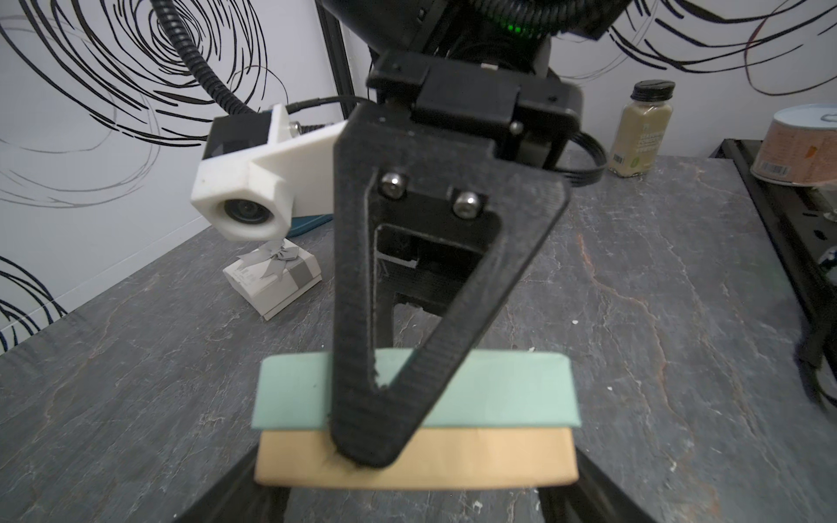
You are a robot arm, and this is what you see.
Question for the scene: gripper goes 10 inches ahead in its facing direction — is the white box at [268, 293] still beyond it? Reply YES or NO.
NO
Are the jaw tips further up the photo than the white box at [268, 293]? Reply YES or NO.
NO
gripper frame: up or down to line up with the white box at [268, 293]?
down
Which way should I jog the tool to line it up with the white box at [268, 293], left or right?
left
